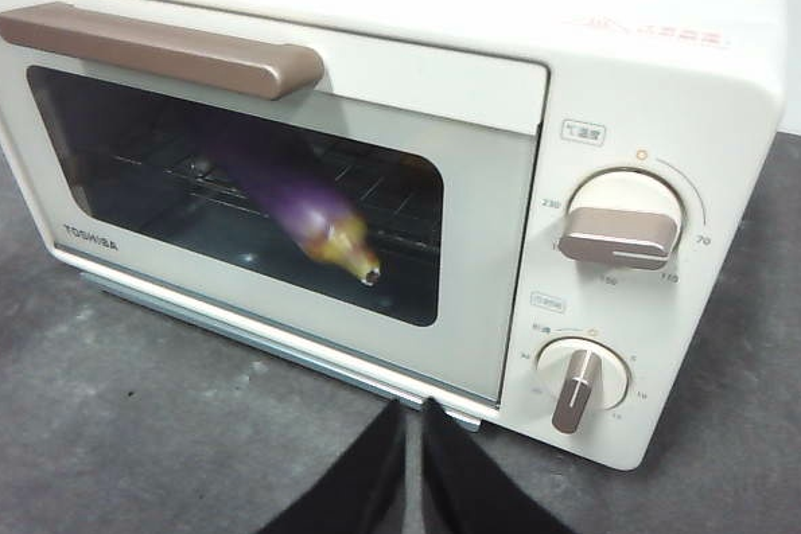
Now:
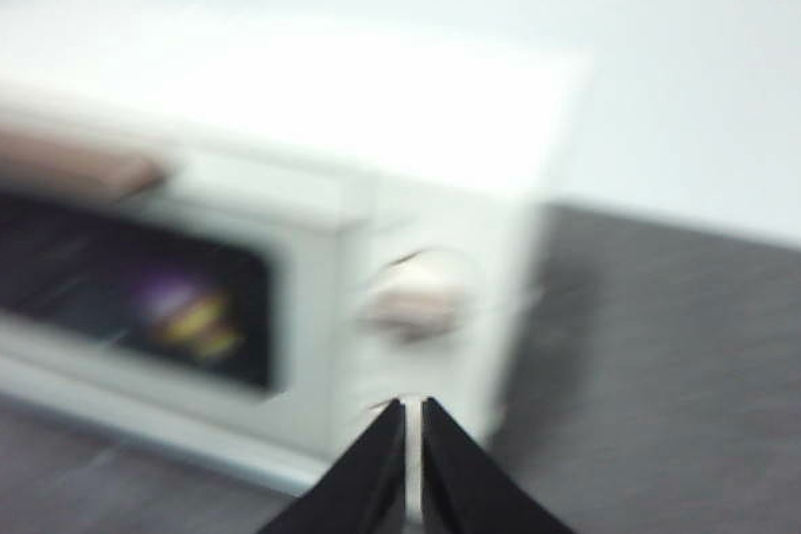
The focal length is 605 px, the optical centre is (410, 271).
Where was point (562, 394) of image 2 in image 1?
[735, 337]
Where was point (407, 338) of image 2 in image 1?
[600, 270]
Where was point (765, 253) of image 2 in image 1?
out of view
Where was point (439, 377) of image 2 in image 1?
[631, 314]
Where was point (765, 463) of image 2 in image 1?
out of view
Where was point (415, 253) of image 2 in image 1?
[617, 164]
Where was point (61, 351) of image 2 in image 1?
[207, 266]
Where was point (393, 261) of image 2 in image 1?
[587, 174]
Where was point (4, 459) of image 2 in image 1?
[156, 370]
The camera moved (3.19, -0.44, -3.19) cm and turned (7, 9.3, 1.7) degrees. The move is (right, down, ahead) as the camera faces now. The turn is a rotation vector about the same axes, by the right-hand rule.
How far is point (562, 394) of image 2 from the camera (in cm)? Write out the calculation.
In image 1: (735, 337)
Lens distortion: small
With the camera's turn undone = (735, 337) rotated by (-7, -9.3, -1.7) degrees = (625, 398)
Parallax in x = 625 - 562 = 63 px
Pixels from centre = 625 - 410 = 215 px
Depth = (focal length * move right - pixels from centre * move ahead) / parallax = (605 * 3.19 - 215 * (-3.19)) / 63 = (1929.95 - (-685.85)) / 63 = 2615.8 / 63 = 41.5 cm
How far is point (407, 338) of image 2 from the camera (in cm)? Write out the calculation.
In image 1: (600, 270)
Lens distortion: small
With the camera's turn undone = (600, 270) rotated by (-7, -9.3, -1.7) degrees = (498, 339)
Parallax in x = 498 - 407 = 91 px
Pixels from centre = 498 - 410 = 88 px
Depth = (focal length * move right - pixels from centre * move ahead) / parallax = (605 * 3.19 - 88 * (-3.19)) / 91 = (1929.95 - (-280.72)) / 91 = 2210.67 / 91 = 24.3 cm
